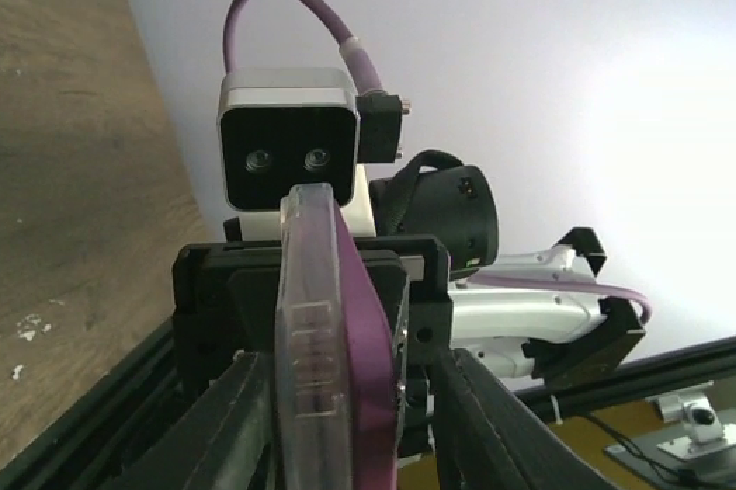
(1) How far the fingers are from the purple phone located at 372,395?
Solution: 14 millimetres
